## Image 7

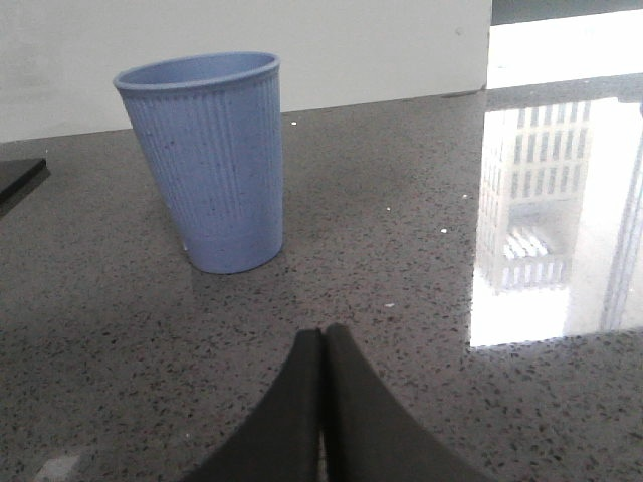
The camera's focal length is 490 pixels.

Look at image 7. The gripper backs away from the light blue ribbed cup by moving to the right.
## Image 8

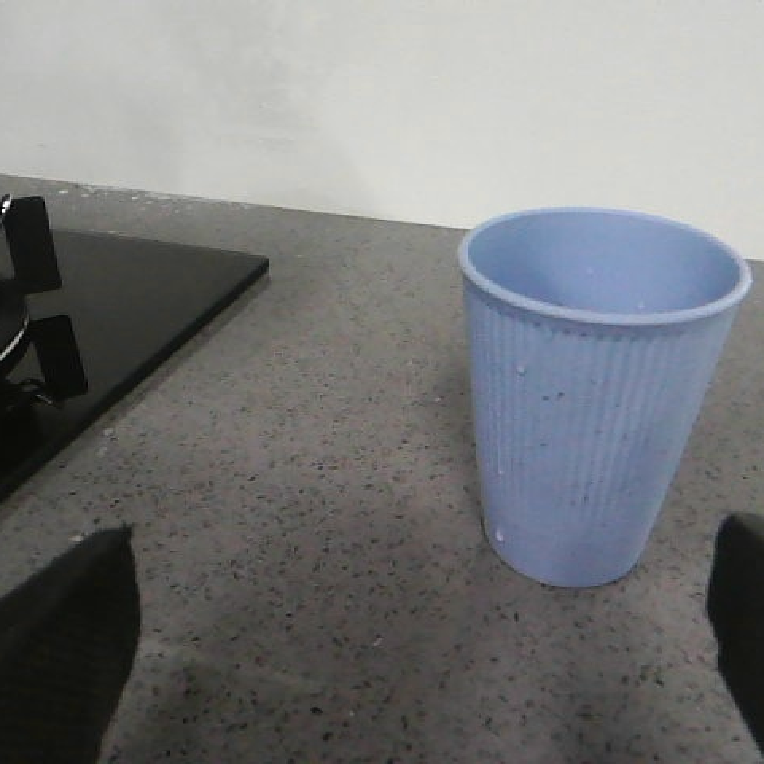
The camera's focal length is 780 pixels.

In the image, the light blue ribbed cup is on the right.
